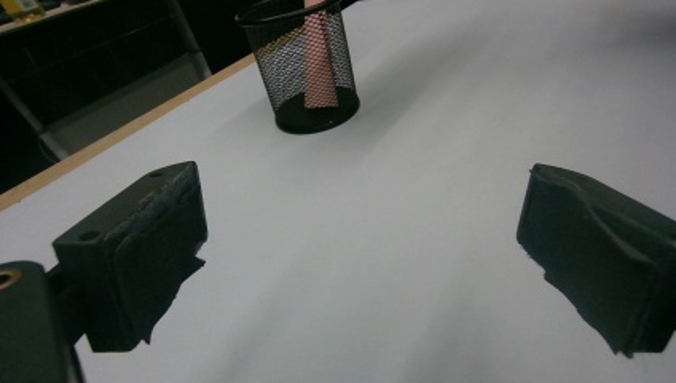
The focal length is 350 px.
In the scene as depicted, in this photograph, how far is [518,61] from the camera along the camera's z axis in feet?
1.11

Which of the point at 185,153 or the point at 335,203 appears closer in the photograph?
the point at 335,203

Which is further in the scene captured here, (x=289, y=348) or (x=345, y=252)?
(x=345, y=252)

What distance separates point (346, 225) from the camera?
0.709 ft

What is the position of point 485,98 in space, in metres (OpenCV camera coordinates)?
(0.128, -0.081, 0.299)

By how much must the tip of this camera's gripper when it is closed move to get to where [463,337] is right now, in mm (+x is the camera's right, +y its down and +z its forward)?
(50, 68, 42)

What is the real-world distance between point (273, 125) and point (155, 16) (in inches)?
64.53

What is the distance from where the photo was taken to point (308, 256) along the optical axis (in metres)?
0.20

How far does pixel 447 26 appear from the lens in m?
0.46

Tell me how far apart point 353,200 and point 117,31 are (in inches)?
69.89

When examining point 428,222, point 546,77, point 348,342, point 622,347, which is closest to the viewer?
point 622,347

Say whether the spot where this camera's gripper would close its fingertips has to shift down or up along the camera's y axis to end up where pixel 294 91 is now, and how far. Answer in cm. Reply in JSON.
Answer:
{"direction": "up", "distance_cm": 7.9}

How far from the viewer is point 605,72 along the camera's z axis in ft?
0.96

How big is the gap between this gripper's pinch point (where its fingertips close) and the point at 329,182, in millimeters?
145

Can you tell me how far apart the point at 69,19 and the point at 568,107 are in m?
1.34

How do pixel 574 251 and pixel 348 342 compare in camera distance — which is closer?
pixel 574 251

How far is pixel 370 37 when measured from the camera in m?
0.49

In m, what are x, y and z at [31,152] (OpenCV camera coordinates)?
(-1.195, -0.153, 1.335)

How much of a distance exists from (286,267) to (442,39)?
14.18 inches

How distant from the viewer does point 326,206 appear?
0.23 metres

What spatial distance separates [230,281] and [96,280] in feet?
0.47

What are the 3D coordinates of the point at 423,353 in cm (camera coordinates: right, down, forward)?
(3.7, 6.9, 14.8)

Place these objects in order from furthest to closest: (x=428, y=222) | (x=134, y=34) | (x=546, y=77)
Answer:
(x=134, y=34) > (x=546, y=77) > (x=428, y=222)

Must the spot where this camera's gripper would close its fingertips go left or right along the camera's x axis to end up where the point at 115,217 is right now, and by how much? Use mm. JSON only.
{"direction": "left", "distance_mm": 49}

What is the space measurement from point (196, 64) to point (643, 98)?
186.4cm

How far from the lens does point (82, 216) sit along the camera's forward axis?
28.5 cm

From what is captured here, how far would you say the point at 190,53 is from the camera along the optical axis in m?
1.72
